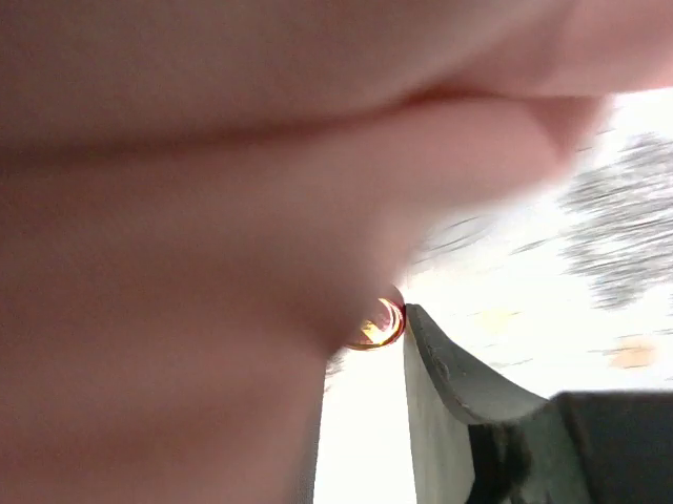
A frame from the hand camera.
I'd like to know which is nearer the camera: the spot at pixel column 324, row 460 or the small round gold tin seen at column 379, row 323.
small round gold tin seen at column 379, row 323
